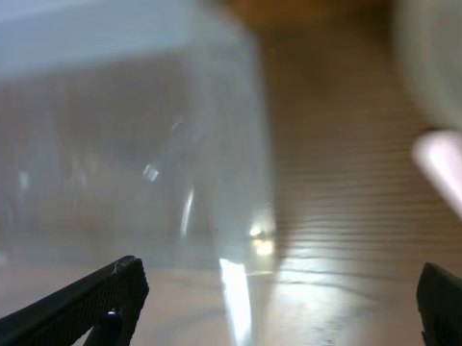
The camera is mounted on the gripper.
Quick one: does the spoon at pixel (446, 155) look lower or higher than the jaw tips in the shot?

Higher

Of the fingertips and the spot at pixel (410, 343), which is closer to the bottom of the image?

The spot at pixel (410, 343)

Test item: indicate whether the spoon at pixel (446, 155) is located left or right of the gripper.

Right

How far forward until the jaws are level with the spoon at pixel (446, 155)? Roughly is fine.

~0.09 metres

